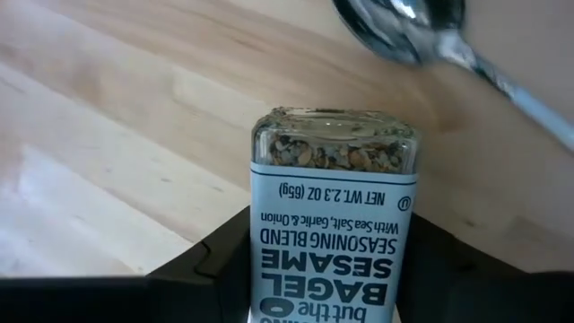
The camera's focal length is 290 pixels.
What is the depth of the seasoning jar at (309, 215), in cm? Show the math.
Actual size ≈ 3.9 cm
Edge pixels: (251, 214), (409, 219)
Size in the image = √((409 - 251)² + (219 - 214)²) = 158 px
Distance = focal length × actual size / size in the image = 290 × 3.9 / 158 = 7.2 cm
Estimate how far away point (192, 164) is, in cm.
15.3
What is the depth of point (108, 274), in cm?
19.7
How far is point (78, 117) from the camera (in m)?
0.17
